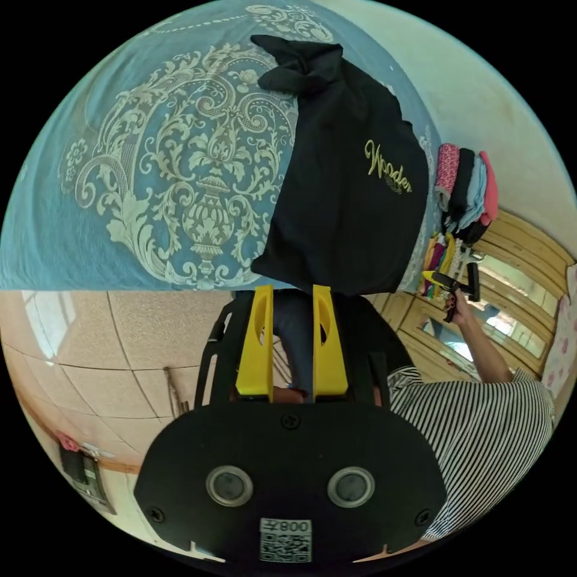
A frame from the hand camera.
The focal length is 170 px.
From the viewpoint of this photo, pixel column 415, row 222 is 51 centimetres away.
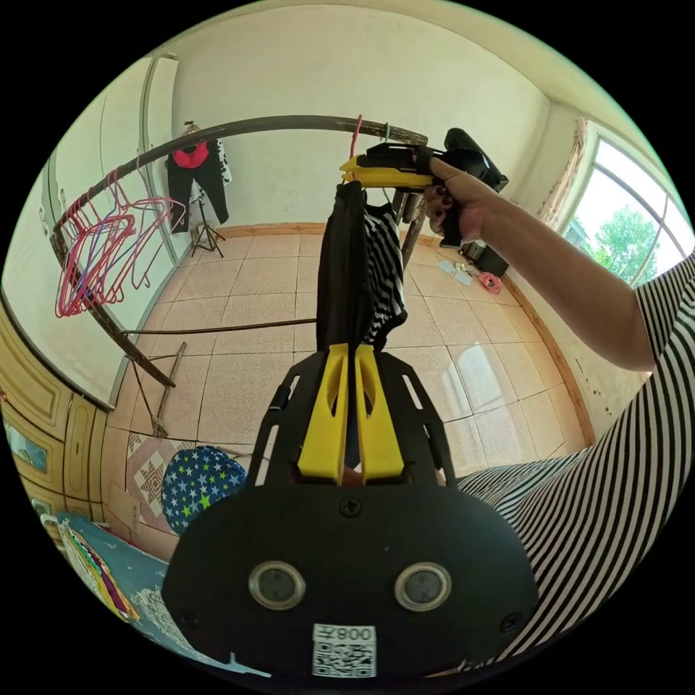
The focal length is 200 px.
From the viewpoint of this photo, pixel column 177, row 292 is 179 centimetres away.
